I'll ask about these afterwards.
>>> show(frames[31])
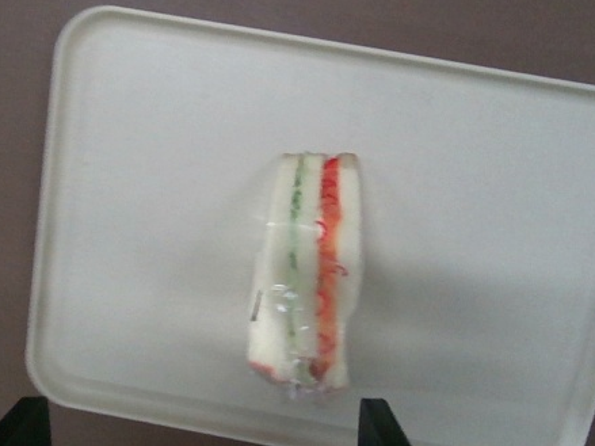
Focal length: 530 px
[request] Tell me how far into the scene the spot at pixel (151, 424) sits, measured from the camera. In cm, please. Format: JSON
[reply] {"value_cm": 35.5}
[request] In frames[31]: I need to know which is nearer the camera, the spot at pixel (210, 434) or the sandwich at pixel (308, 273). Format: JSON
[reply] {"value": "sandwich at pixel (308, 273)"}
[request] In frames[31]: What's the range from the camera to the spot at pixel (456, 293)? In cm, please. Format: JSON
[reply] {"value_cm": 34.6}
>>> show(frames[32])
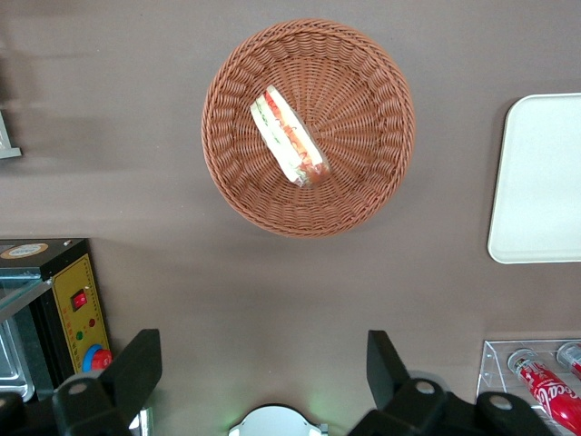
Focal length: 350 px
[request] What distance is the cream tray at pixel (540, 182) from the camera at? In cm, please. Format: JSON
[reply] {"value_cm": 54.7}
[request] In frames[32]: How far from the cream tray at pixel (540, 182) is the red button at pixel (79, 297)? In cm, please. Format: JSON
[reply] {"value_cm": 74.9}
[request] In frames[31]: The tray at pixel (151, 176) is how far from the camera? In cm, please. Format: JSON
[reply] {"value_cm": 33.1}
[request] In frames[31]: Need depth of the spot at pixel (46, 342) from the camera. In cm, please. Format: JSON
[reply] {"value_cm": 34.4}
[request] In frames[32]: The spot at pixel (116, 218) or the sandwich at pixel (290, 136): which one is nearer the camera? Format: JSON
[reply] {"value": "sandwich at pixel (290, 136)"}
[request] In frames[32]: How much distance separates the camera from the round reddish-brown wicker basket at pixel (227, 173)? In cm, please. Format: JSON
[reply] {"value_cm": 51.7}
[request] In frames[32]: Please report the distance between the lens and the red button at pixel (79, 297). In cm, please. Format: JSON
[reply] {"value_cm": 55.5}
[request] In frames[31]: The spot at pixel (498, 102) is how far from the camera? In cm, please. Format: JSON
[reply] {"value_cm": 33.0}
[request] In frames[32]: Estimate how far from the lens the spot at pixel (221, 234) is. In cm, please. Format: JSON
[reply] {"value_cm": 58.8}
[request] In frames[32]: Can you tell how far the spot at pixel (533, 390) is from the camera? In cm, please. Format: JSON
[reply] {"value_cm": 58.3}
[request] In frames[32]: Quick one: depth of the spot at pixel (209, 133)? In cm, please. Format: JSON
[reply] {"value_cm": 48.3}
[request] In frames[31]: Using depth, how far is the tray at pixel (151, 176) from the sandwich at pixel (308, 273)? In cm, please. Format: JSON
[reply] {"value_cm": 12.1}
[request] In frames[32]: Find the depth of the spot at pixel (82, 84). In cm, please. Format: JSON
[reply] {"value_cm": 51.9}
